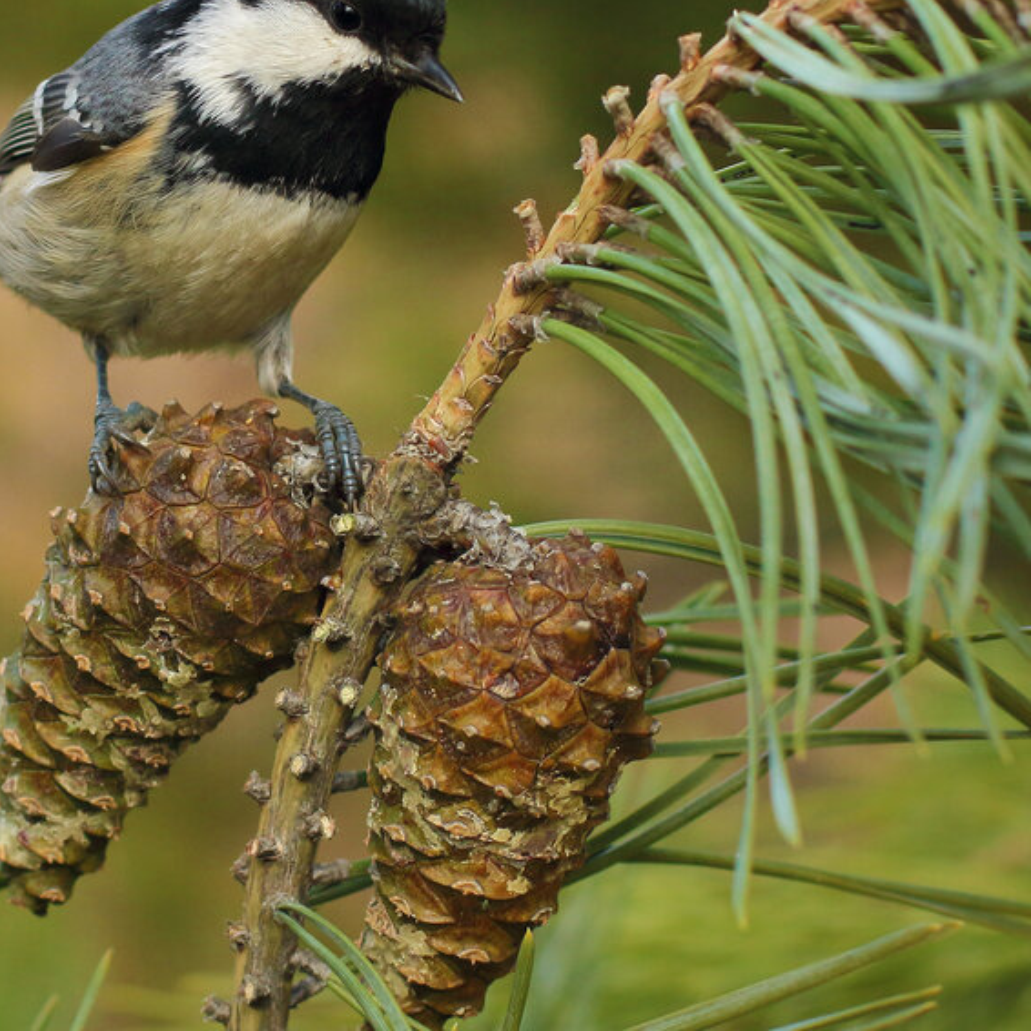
Question: How far does the pine cone located at (150, 631) lie from the point of view of this shot?
(a) 86.2 cm
(b) 35.1 cm
(c) 22.4 cm
(d) 55.0 cm
Answer: (c) 22.4 cm

Question: The spot at (172, 709) or the spot at (436, 348), which one's closer?
(a) the spot at (436, 348)
(b) the spot at (172, 709)
Answer: (b) the spot at (172, 709)

Question: How far back from the lens is the spot at (931, 183)?
(a) 28.0 cm
(b) 19.4 cm
Answer: (b) 19.4 cm

Question: From this vantage point, how far off is the spot at (407, 758)?
(a) 43.0 cm
(b) 10.2 cm
(c) 21.0 cm
Answer: (c) 21.0 cm

Question: Report the point-to-point distance between the spot at (436, 348) and the pine cone located at (150, 631).
(a) 11.6 cm
(b) 6.3 cm
(c) 39.5 cm
(d) 21.4 cm
Answer: (a) 11.6 cm

